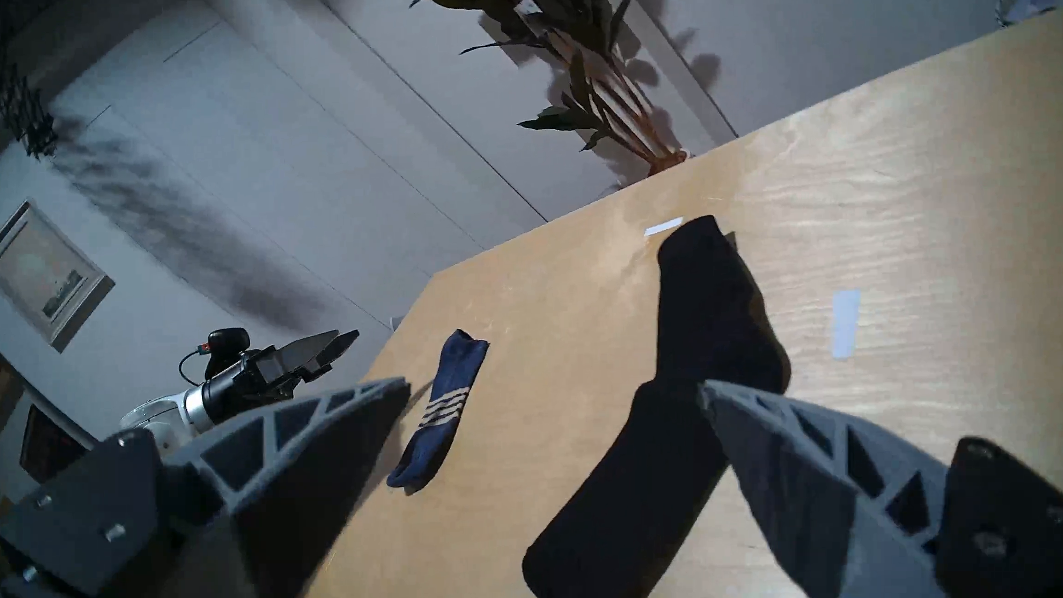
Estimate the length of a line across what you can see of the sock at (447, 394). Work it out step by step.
Real span ≈ 18.0 cm
Opposite edges: (408, 487), (471, 338)
Span in pixels = √((471 - 408)² + (487 - 338)²) = 162 px
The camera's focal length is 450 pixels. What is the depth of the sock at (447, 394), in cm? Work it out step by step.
Distance from the camera = focal length · real span / span in pixels = 450 · 18.0 / 162 = 50.0 cm
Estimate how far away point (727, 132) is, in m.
1.834
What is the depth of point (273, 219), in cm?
221.5
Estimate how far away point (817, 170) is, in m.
0.327
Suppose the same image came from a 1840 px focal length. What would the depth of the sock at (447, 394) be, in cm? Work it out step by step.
Distance from the camera = focal length · real span / span in pixels = 1840 · 18.0 / 162 = 204.4 cm
